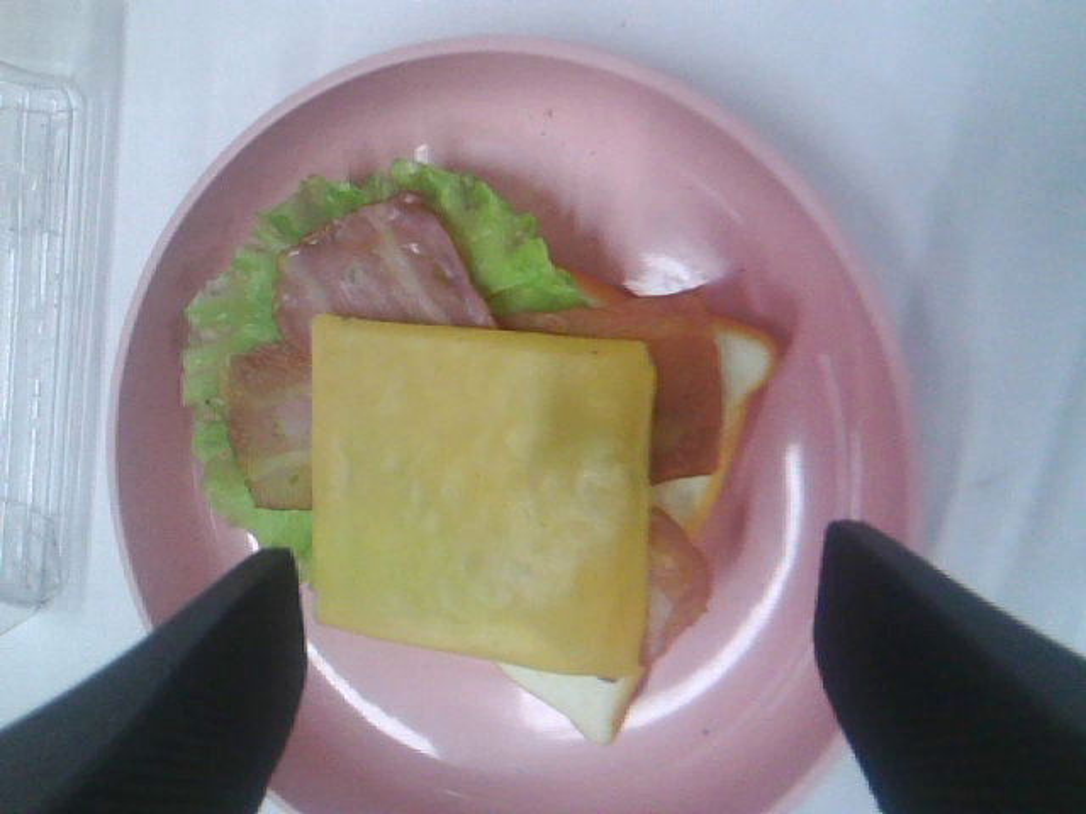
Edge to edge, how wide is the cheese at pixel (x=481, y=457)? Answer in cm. 8.3 cm
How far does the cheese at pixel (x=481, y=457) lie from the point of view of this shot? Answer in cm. 18.9 cm
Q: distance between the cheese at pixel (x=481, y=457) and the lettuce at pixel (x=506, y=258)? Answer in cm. 4.6 cm
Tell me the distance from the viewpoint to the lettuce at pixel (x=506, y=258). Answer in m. 0.197 m
